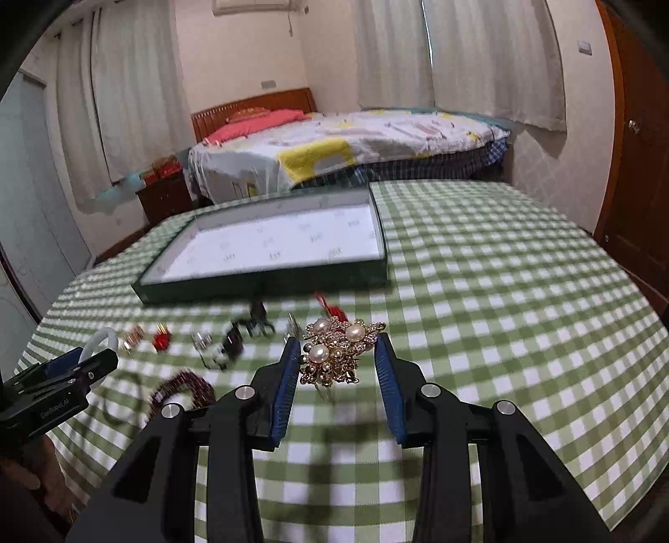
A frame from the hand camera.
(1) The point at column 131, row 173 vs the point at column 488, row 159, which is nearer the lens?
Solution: the point at column 488, row 159
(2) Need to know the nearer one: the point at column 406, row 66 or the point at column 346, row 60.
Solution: the point at column 406, row 66
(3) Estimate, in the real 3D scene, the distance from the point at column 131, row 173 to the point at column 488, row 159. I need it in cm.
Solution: about 273 centimetres
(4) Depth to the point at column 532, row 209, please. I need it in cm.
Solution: about 35 centimetres
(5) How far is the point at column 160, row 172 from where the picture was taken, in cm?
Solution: about 168 centimetres
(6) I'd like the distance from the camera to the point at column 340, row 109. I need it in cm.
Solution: about 222 centimetres
